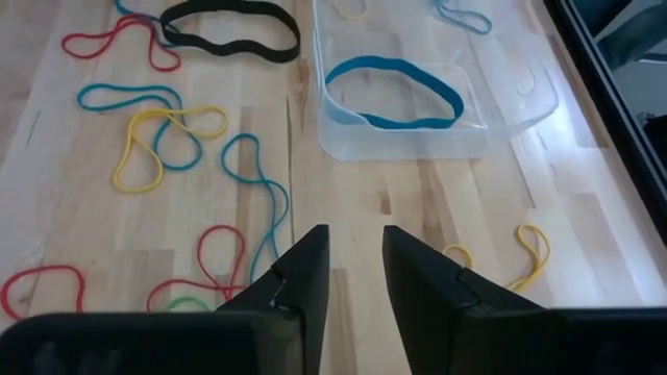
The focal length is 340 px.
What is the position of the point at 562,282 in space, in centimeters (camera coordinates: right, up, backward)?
(20.3, -8.4, -29.3)

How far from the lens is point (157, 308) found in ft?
0.775

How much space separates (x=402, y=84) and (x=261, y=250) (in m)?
0.227

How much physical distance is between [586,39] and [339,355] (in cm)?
47.6

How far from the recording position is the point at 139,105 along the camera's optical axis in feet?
0.989

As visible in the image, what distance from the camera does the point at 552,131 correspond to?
1.209 ft

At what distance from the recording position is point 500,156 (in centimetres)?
34.2

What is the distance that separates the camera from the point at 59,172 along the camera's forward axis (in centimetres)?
26.6

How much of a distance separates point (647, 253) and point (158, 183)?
45.0cm

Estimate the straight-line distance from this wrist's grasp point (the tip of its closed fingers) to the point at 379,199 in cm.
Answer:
19.4

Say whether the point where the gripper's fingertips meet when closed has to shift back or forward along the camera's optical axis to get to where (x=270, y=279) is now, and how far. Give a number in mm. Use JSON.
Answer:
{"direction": "back", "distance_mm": 40}

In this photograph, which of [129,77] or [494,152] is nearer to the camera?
[129,77]

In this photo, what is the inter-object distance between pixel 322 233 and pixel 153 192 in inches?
8.75

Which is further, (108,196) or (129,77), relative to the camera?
(129,77)

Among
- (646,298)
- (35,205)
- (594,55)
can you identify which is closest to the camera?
(35,205)

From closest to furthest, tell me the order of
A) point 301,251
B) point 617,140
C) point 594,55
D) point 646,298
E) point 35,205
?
point 301,251 → point 35,205 → point 646,298 → point 617,140 → point 594,55

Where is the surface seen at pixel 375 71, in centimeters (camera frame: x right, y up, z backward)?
(4.9, 12.4, -36.2)

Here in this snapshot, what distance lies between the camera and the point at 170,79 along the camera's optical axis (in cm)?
31.8

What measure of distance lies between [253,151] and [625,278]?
356mm

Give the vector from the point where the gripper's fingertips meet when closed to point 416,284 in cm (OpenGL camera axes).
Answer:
(1.0, -0.4, 3.0)

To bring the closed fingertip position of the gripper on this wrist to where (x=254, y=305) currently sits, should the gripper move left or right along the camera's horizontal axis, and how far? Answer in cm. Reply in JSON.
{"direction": "left", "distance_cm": 2.4}

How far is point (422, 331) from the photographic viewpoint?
77 millimetres

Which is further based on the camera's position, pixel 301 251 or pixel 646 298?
pixel 646 298

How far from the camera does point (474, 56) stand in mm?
399

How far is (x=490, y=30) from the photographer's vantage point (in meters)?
0.424

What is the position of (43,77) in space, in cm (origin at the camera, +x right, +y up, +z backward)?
(-25.5, 9.8, -29.8)

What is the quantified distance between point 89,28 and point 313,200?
28.0 cm
